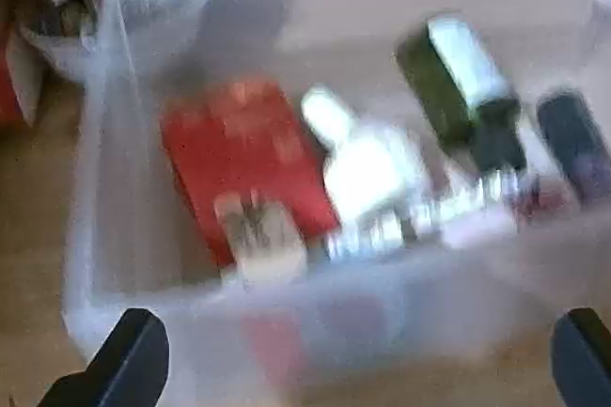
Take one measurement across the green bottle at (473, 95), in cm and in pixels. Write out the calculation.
Physical size ≈ 3.9 cm
Edge pixels: (427, 119), (506, 79)
Apparent size = √((506 − 427)² + (119 − 79)²) = 89 px
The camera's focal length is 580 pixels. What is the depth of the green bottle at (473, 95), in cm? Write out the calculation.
Distance = focal length × physical size ÷ apparent size = 580 × 3.9 ÷ 89 = 25.4 cm
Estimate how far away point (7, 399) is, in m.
0.17
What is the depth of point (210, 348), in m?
0.14
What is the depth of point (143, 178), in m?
0.22
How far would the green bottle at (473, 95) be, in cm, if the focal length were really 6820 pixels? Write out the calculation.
Distance = focal length × physical size ÷ apparent size = 6820 × 3.9 ÷ 89 = 298.9 cm
